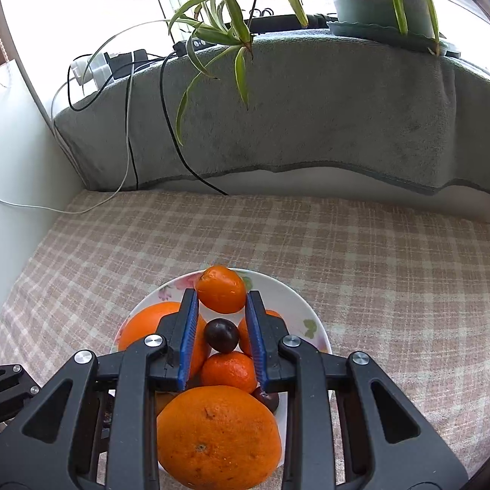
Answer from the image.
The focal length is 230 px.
In reality, the dark fruit near (x=222, y=337) is 2.4 cm wide.
From the plate near (x=302, y=320) to the dark fruit near (x=222, y=337) it is 6.2 cm.
